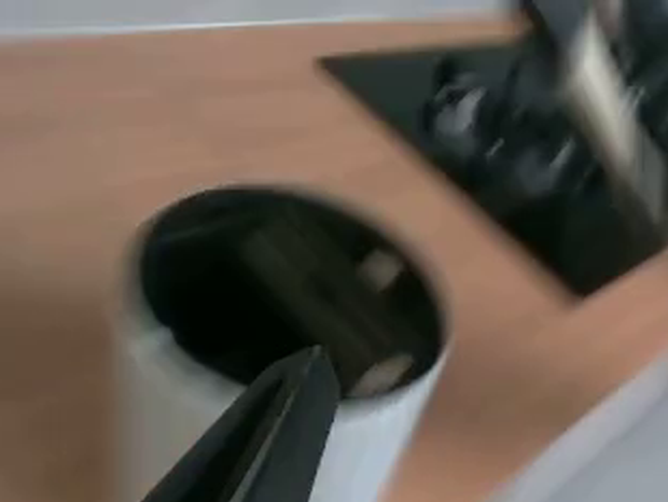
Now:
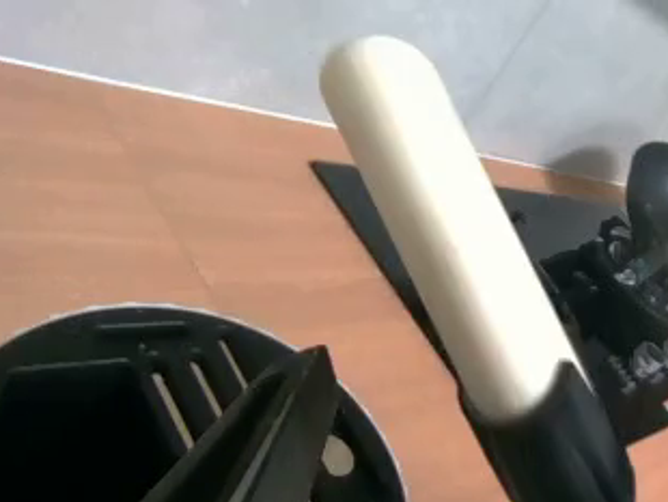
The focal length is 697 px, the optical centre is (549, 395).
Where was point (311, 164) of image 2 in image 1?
[320, 60]
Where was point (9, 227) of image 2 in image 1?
[111, 174]
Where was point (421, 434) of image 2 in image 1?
[478, 275]
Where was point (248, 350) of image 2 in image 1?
[317, 204]
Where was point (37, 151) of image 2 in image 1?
[108, 107]
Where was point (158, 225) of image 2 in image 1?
[218, 145]
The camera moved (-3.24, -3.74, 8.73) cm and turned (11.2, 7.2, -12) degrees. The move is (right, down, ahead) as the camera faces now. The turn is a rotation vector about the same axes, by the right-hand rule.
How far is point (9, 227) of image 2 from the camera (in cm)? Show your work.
In image 1: (111, 174)
Lens distortion: too large to triangulate
Depth by eye ~ 43.9 cm
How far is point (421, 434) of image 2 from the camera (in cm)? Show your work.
In image 1: (478, 275)
Lens distortion: small
Without the rotation = (478, 275) rotated by (-11.2, -7.2, 12) degrees = (403, 389)
Disparity in y = 389 - 434 = -45 px
Pixels from centre = 389 - 395 = -6 px
Depth = (focal length * move down - pixels from centre * move ahead) / disparity = (697 * (-3.74) - (-6) * 8.73) / (-45) = (-2606.78 - (-52.38)) / (-45) = -2554.4 / (-45) = 56.8 cm
